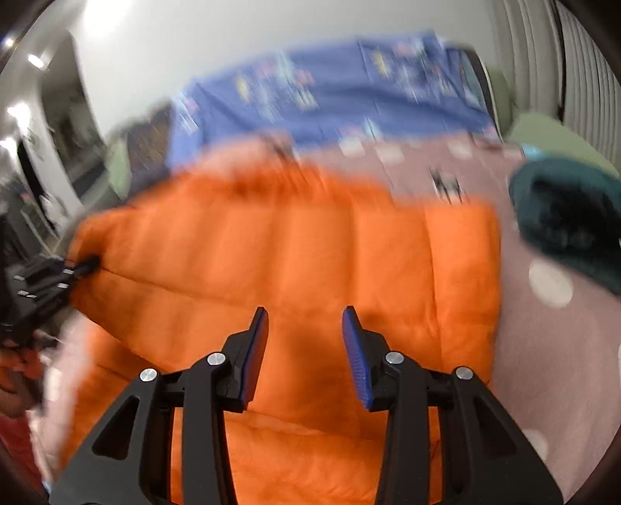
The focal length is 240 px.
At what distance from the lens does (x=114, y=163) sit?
107.6cm

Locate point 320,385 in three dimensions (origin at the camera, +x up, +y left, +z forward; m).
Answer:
(-0.076, -0.006, 0.120)

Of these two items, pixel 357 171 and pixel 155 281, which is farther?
pixel 357 171

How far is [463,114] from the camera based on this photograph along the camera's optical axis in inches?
26.74

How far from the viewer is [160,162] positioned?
3.303 feet

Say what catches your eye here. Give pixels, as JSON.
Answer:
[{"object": "pink dotted bedcover", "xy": [551, 350]}]

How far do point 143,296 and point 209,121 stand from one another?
3.399 ft

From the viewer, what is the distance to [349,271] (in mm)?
160

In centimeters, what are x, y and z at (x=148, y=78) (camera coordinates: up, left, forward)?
(106.8, 98.9, 89.7)

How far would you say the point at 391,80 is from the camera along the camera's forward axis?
28.25 inches

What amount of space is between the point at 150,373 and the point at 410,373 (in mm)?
90

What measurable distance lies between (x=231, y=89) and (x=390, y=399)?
1171 millimetres

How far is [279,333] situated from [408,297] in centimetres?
8.5

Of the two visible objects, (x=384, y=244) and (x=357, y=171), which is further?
(x=357, y=171)

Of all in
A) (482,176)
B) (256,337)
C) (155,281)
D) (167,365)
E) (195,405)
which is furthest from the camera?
(482,176)

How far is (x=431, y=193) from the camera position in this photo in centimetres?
41.0

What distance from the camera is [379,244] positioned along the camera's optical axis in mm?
167

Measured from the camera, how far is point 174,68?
34.14 inches
